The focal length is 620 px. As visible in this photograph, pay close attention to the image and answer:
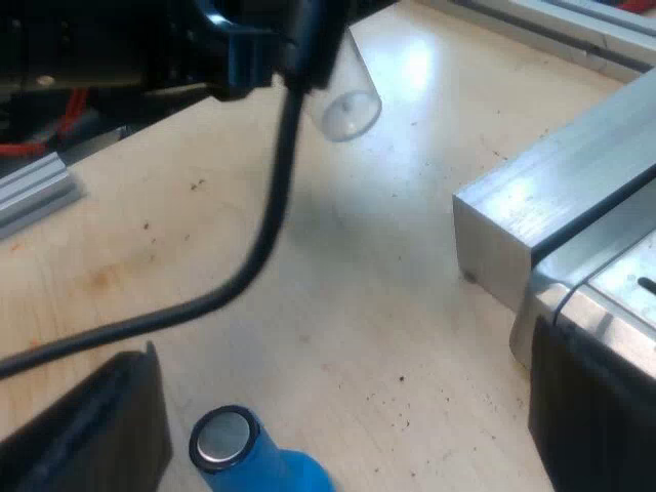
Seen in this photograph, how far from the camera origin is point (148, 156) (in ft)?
1.539

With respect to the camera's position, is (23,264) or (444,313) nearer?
(444,313)

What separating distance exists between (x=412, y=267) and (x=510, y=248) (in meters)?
0.072

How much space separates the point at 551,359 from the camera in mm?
100

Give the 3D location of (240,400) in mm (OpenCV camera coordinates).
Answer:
(-46, 69, 300)

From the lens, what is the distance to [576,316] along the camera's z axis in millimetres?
231

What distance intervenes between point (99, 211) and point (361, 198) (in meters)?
0.183

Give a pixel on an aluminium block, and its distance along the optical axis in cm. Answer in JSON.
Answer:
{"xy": [543, 214], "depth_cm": 27.3}

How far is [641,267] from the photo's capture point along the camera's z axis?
237 millimetres

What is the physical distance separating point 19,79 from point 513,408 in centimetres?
23.5

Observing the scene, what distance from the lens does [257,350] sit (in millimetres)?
319

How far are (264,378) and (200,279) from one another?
0.287 ft

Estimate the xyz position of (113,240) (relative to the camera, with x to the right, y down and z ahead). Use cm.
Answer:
(-14.4, -1.1, 40.6)

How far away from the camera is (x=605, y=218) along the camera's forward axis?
0.264 metres

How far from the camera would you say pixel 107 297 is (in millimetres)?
370

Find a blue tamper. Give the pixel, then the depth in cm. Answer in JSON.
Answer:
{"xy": [271, 461], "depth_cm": 21.6}

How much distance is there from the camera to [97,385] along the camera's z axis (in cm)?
8.6

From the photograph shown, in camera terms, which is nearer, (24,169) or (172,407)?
(172,407)

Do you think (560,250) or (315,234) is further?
(315,234)
